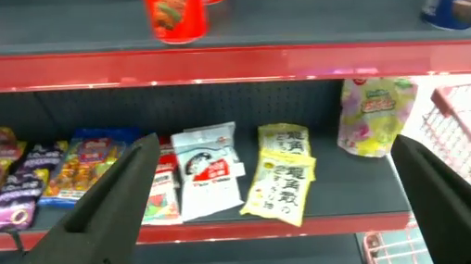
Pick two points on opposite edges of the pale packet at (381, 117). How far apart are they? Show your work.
Real size ≈ 15.8 cm
Edges: (340, 114), (407, 119)
Size in the image = √((407 − 340)² + (119 − 114)²) = 67 px
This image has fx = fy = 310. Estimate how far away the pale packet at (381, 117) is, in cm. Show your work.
Depth = focal length × real size ÷ size in the image = 310 × 15.8 ÷ 67 = 73.1 cm
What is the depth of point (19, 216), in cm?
67.6
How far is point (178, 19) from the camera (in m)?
0.337
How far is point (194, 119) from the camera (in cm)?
83.2
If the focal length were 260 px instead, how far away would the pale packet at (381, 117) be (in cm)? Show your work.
Depth = focal length × real size ÷ size in the image = 260 × 15.8 ÷ 67 = 61.3 cm
